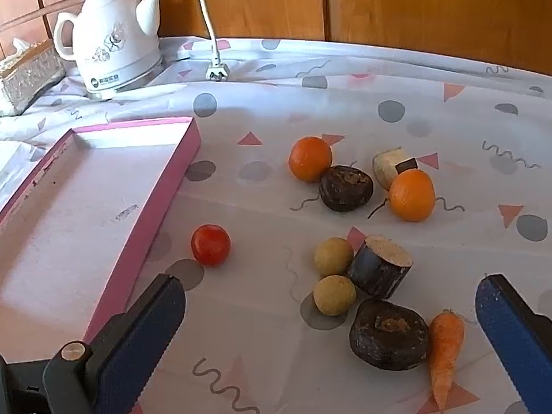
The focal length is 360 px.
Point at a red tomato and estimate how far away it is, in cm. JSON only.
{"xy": [210, 243], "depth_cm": 23.4}
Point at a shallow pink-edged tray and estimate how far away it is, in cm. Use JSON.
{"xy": [56, 264], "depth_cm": 23.0}
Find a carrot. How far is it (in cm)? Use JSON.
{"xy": [447, 329], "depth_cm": 18.5}
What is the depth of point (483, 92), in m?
0.379
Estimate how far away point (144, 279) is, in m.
0.228
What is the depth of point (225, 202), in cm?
29.4
